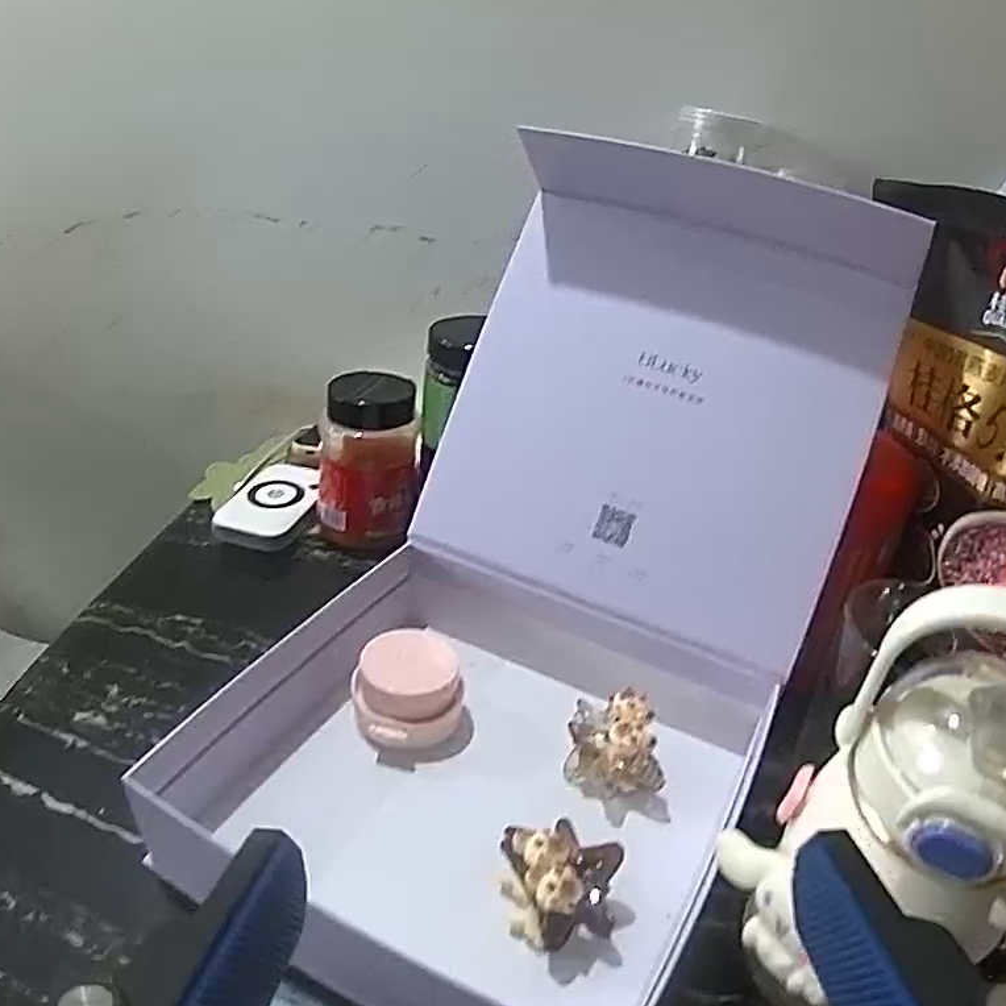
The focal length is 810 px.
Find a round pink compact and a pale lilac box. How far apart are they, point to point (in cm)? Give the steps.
Round pink compact: at (411, 695), depth: about 38.3 cm
Pale lilac box: at (668, 403), depth: about 41.1 cm
Difference across the image: about 19.7 cm
Depth difference = 41.1 - 38.3 = 2.8 cm
Distance = sqrt(difference across the image^2 + depth difference^2) = sqrt(19.7^2 + 2.8^2) = 19.9 cm
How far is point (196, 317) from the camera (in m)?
0.62
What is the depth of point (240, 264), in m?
0.58
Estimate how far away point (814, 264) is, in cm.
38.7
